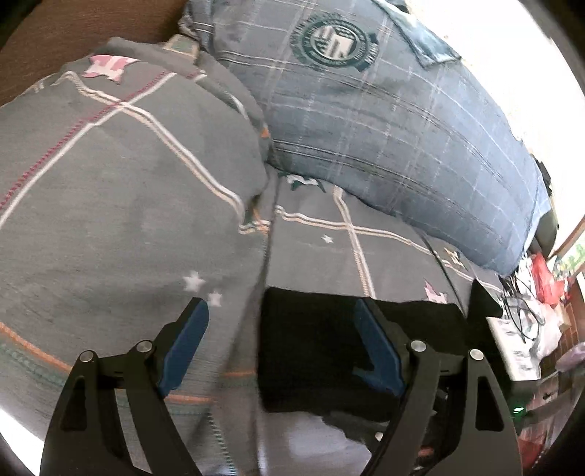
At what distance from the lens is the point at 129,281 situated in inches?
4.29

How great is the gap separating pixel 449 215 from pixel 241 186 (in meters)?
0.514

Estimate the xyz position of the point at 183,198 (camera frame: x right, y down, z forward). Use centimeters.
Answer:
(-8.2, -3.4, 17.3)

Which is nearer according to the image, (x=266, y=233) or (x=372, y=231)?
(x=266, y=233)

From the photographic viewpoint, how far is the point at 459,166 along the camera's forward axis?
391mm

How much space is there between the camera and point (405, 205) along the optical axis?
452mm

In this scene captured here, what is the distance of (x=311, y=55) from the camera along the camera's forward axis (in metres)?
0.297

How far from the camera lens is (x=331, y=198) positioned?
396 mm

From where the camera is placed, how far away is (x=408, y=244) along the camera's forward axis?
0.392 metres

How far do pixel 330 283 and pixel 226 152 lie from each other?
0.657 ft

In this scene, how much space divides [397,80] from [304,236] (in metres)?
0.361

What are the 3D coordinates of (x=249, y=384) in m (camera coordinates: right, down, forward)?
(-0.028, 0.127, 0.166)

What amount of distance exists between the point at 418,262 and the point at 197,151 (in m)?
0.397

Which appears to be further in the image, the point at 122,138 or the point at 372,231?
the point at 372,231

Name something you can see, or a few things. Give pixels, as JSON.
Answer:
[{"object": "pants", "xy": [311, 348]}]

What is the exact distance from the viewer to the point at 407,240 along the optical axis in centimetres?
40.3

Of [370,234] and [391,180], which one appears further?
[391,180]

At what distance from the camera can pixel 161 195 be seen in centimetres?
15.2
